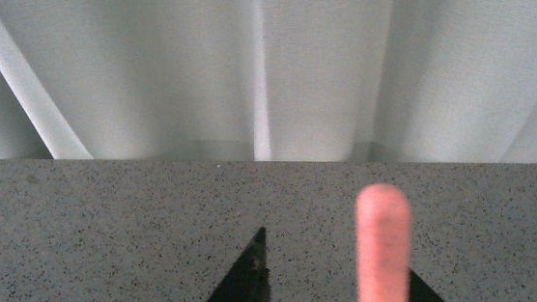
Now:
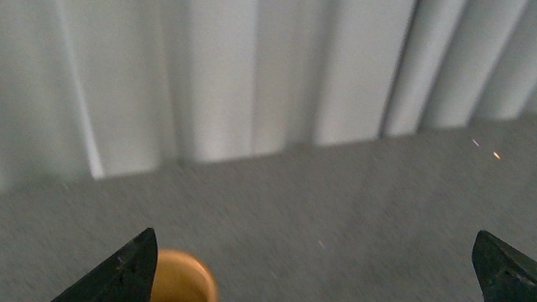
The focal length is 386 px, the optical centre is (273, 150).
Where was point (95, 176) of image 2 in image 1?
[258, 156]
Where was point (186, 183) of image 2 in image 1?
hidden
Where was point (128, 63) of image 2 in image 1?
out of view
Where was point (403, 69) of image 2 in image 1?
out of view
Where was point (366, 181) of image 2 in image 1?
out of view
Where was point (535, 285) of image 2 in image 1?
on the gripper
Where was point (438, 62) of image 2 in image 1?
out of view
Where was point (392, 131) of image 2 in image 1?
out of view
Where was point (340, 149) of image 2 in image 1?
out of view
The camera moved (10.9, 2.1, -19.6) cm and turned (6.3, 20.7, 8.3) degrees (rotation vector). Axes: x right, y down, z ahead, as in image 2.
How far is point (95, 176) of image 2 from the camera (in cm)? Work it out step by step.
Same point in image 1: (258, 156)
Lens distortion: small
Without the rotation = (258, 156) rotated by (-6.3, -20.7, -8.3) degrees = (114, 215)
Parallax in y = 215 - 176 = 39 px
Pixels from centre = 215 - 150 = 65 px
Depth = (focal length * move down - pixels from centre * move ahead) / parallax = (386 * 2.1 - 65 * (-19.6)) / 39 = (810.6 - (-1274)) / 39 = 2084.6 / 39 = 53.5 cm
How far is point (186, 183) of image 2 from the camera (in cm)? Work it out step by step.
Same point in image 1: hidden, so can't triangulate
Depth by eye ~ 53.6 cm
